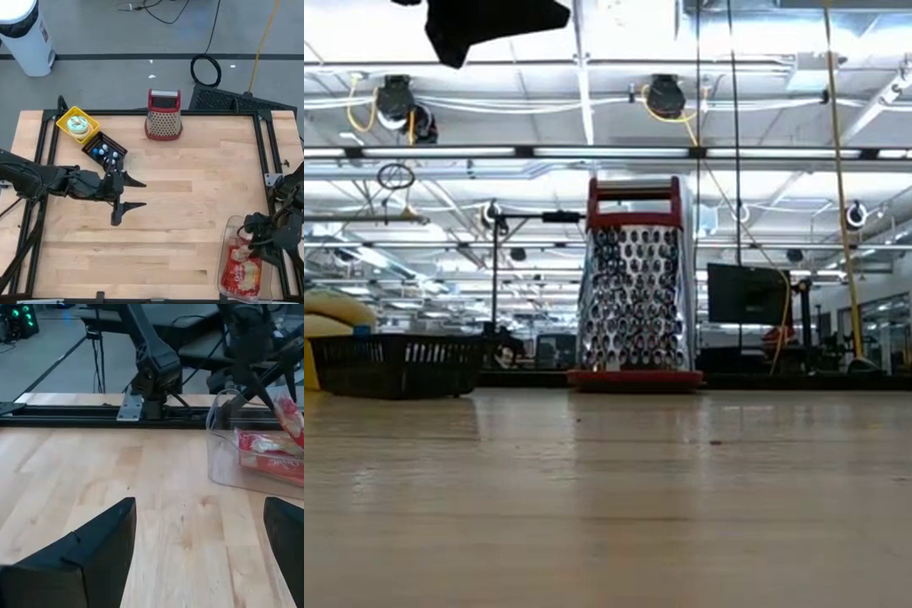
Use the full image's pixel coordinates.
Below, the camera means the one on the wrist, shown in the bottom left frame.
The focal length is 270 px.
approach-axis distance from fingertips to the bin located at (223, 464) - 32.5 centimeters
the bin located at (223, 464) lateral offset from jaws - 6.9 centimeters right
